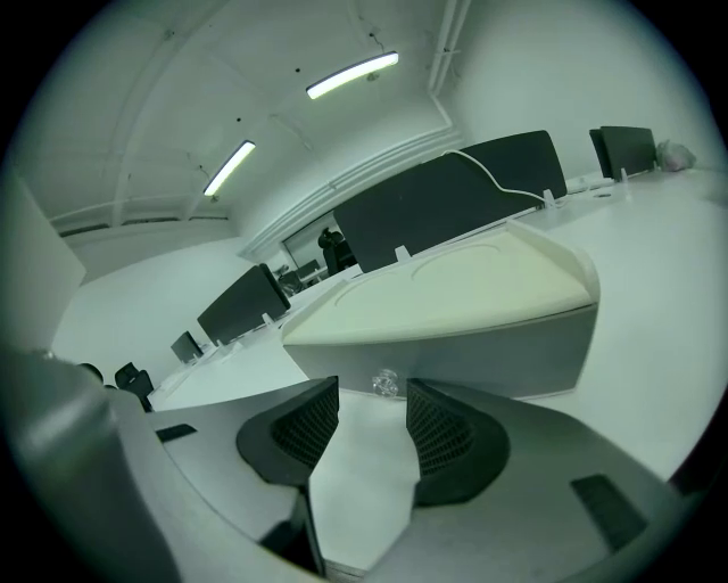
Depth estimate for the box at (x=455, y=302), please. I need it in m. About 0.095 meters.
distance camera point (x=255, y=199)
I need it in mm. About 3150 millimeters.
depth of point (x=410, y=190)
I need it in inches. About 17.3 inches.
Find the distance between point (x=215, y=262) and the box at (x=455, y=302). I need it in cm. About 435.3 centimeters.
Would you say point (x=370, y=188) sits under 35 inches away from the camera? Yes.
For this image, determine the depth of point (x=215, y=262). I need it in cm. About 290.2 centimeters.
